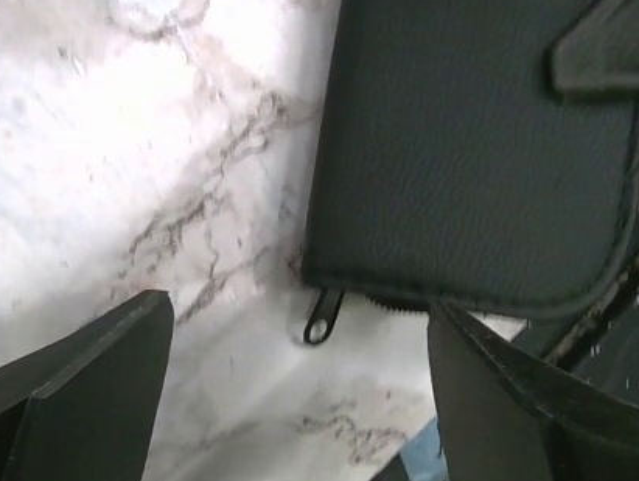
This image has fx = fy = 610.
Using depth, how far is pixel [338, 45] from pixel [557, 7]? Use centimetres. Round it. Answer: 6 cm
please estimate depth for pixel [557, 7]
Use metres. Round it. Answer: 0.17 m
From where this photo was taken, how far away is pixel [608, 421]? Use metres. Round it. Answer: 0.08 m
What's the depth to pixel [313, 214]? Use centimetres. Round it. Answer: 17 cm
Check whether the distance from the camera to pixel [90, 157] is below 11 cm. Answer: No
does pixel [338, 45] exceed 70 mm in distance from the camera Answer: Yes
